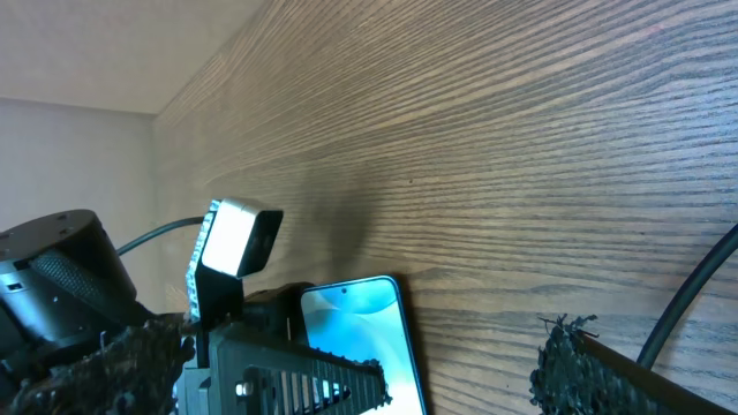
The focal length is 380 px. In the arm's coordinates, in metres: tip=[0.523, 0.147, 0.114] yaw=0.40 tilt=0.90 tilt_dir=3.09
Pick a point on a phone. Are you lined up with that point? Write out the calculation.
Phone: pixel (352, 310)
Going straight down, the gripper lands at: (561, 268)
Offset right in the image: about -0.131 m
Offset up in the image: about -0.052 m
Image right, in the arm's axes = (cos(yaw), sin(yaw)) = (cos(0.40), sin(0.40)) = (0.921, 0.389)
Image up, in the arm's axes = (-sin(yaw), cos(yaw)) = (-0.389, 0.921)
Move = offset right * image right + offset up * image up = -0.131 * (0.921, 0.389) + (-0.052) * (-0.389, 0.921) = (-0.100, -0.099) m
New position = tip + move = (0.523, 0.147) + (-0.100, -0.099) = (0.423, 0.048) m
Distance to move = sqrt((-0.100)^2 + (-0.099)^2) = 0.141 m
Lined up (within 0.02 m)? 0.141 >= 0.02, so no
